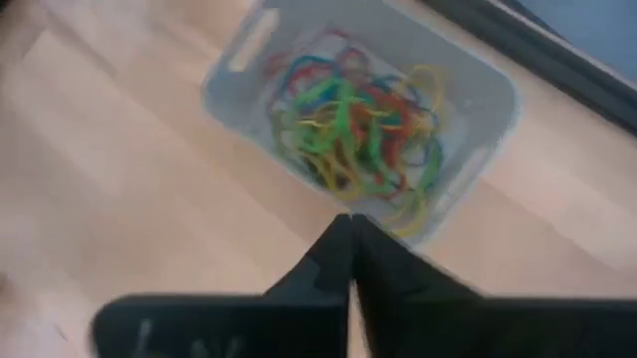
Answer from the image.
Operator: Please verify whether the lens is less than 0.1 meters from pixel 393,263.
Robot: Yes.
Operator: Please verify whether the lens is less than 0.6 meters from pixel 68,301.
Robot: Yes.
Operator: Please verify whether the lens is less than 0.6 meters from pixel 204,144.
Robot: Yes.
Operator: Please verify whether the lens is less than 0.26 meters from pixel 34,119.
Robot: No.
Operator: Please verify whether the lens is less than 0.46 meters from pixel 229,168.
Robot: Yes.
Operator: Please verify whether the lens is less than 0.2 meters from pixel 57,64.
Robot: No.
